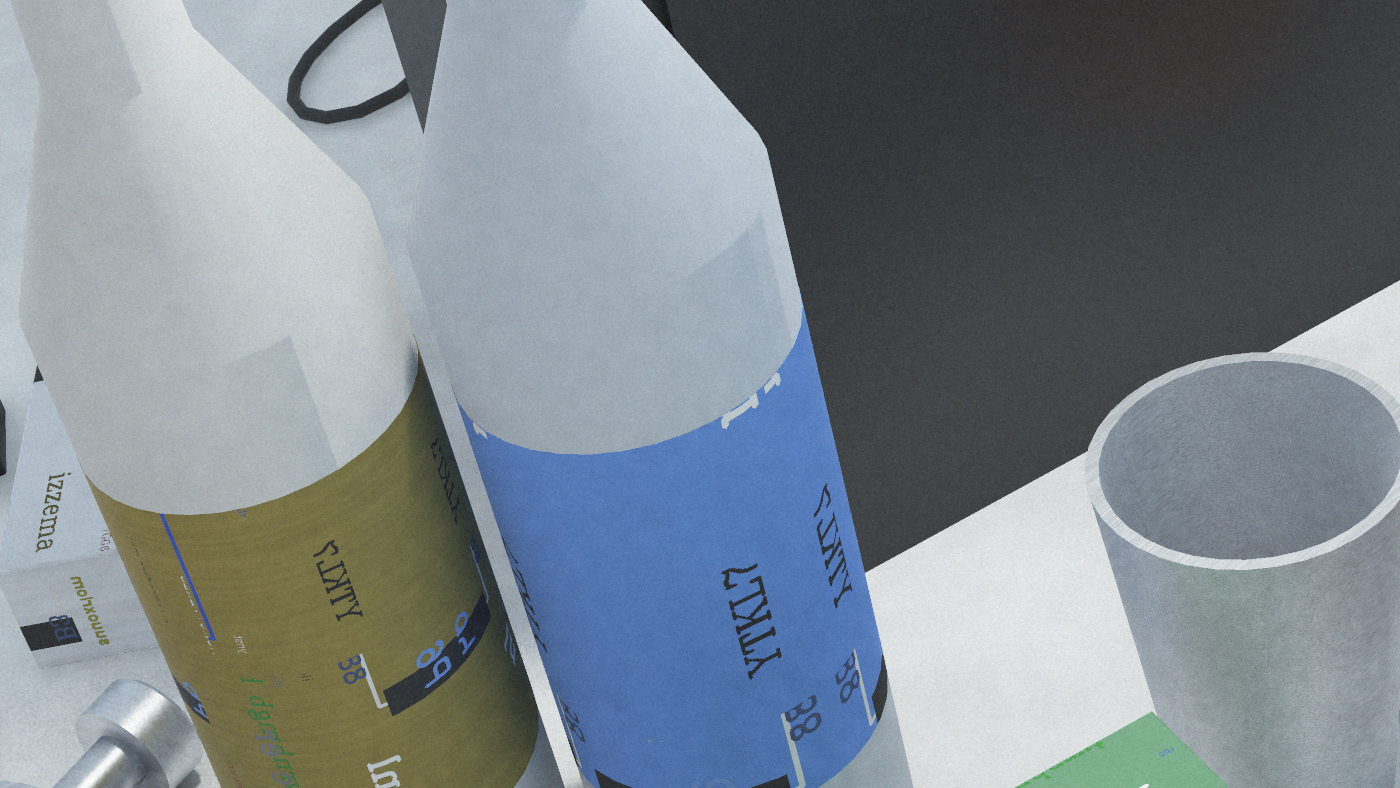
(1) Judge whether point (1197, 17) lies more than 100 cm away from the camera.
A. Yes
B. No
Solution: B.
(2) camera to the cup near (1271, 627) distance pls
A. 302 cm
B. 63 cm
C. 138 cm
Solution: B.
(3) From where the camera is, is point (1226, 63) the more distant one compared to point (576, 2)?
A. No
B. Yes
Solution: B.
(4) please estimate depth for point (272, 455)
A. 99 cm
B. 62 cm
Solution: B.
(5) Judging from the image, how far is the cup near (1271, 627) from point (331, 718)?
A. 56 cm
B. 34 cm
C. 12 cm
D. 20 cm
Solution: D.
